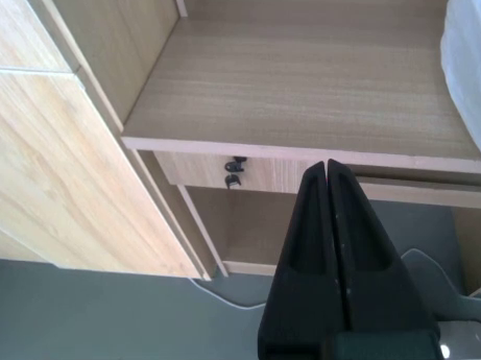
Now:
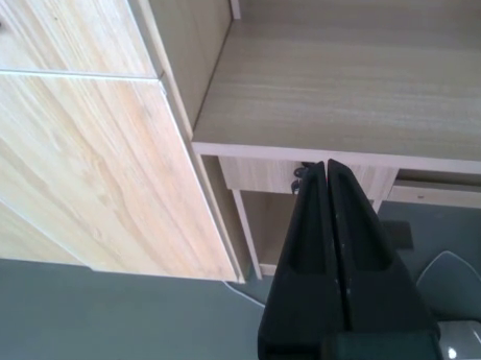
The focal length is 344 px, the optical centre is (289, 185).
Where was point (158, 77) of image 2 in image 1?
[73, 71]
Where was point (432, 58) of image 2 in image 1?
[371, 55]
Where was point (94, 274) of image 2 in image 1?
[61, 273]
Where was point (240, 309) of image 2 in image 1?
[205, 306]
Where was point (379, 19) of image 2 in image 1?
[324, 17]
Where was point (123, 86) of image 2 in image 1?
[42, 80]
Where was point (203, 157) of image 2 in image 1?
[140, 152]
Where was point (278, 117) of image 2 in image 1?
[209, 112]
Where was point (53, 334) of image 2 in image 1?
[18, 331]
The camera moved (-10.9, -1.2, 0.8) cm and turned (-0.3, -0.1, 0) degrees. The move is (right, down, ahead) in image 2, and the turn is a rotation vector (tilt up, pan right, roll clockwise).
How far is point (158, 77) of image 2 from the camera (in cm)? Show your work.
Same point in image 1: (73, 71)
Lens distortion: small
With the camera's turn undone = (73, 71) rotated by (0.3, 0.1, 0) degrees = (73, 69)
Disparity in x = 73 - 158 = -85 px
Pixels from centre = 73 - 289 = -216 px
Depth = (focal length · move right - pixels from centre · move ahead) / disparity = (344 · (-10.9) - (-216) · 0.8) / (-85) = (-3749.6 - (-172.8)) / (-85) = -3576.8 / (-85) = 42.1 cm
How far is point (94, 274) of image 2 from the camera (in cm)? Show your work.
Same point in image 1: (61, 273)
Lens distortion: small
With the camera's turn undone = (61, 273) rotated by (0.3, 0.1, 0) degrees = (62, 271)
Disparity in x = 62 - 94 = -32 px
Pixels from centre = 62 - 289 = -227 px
Depth = (focal length · move right - pixels from centre · move ahead) / disparity = (344 · (-10.9) - (-227) · 0.8) / (-32) = (-3749.6 - (-181.6)) / (-32) = -3568 / (-32) = 111.5 cm
